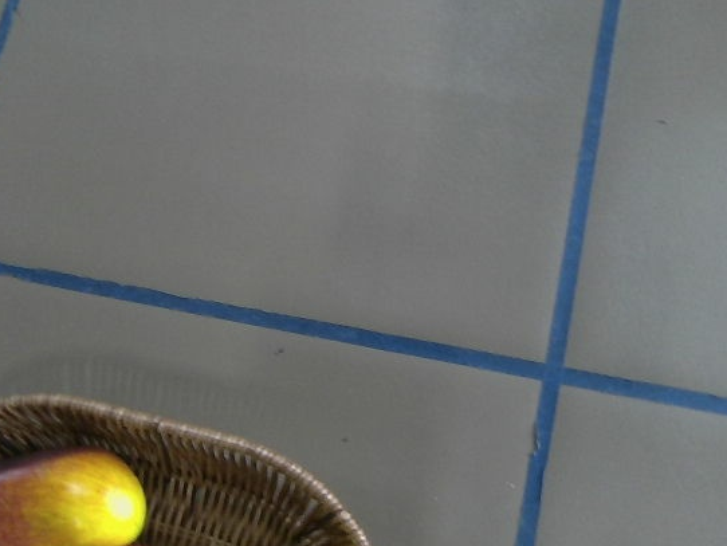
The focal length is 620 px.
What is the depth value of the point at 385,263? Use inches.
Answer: The depth is 14.8 inches.
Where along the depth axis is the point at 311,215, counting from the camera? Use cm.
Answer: 38.5 centimetres or so.
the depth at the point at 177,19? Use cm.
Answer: Depth: 41.3 centimetres.
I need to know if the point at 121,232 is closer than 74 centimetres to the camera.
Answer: Yes.
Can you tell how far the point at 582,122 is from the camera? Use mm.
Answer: Somewhere near 371 millimetres.
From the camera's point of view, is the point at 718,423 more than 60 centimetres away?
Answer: No.
